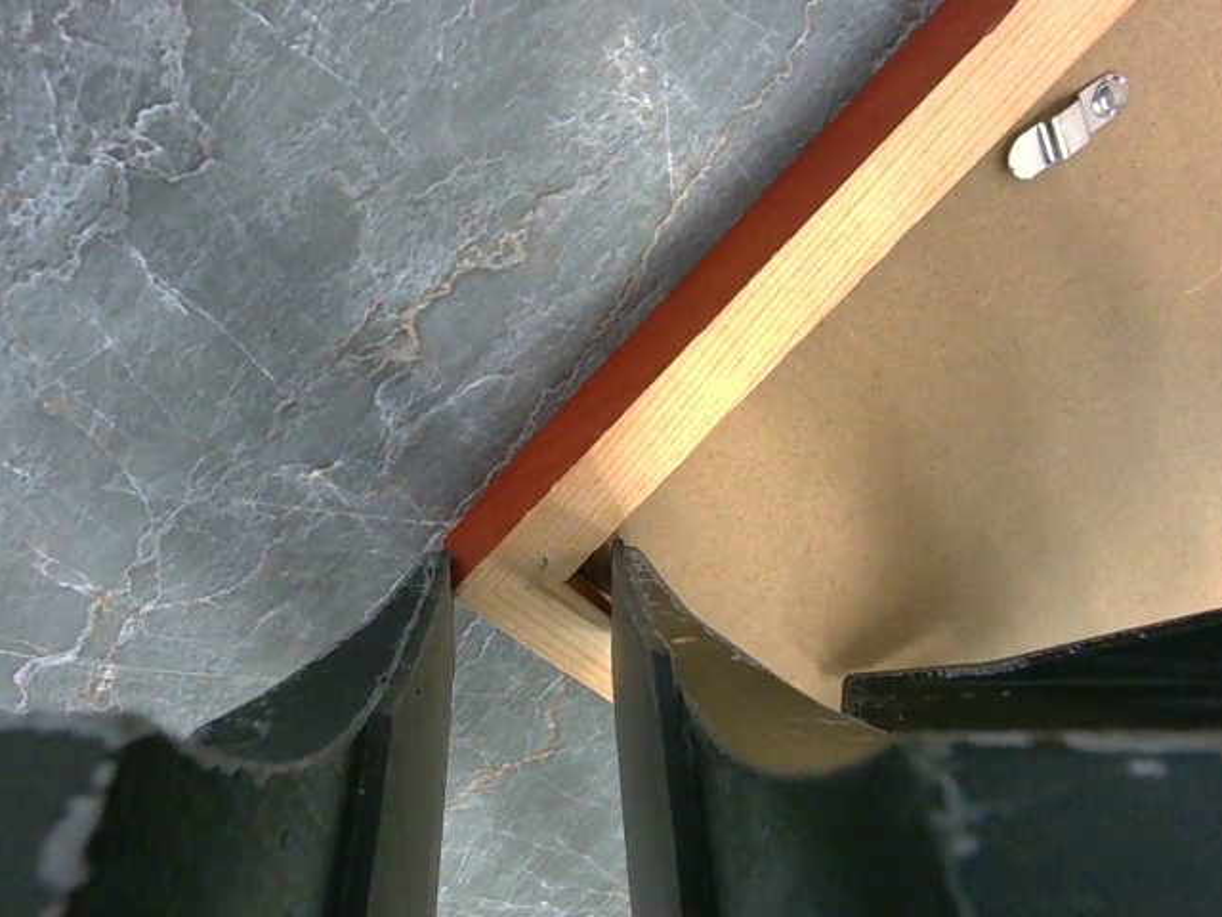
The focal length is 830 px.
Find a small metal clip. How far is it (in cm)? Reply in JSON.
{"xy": [1064, 132], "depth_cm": 13.8}
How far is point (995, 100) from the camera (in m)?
0.123
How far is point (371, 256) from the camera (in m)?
0.131
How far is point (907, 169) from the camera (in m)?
0.125
